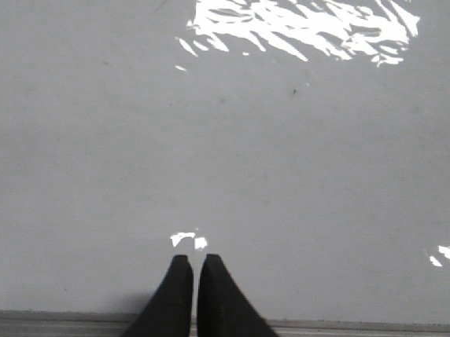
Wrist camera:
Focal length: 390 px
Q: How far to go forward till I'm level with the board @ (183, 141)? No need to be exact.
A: 5 centimetres
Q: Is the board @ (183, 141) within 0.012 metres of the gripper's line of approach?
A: no
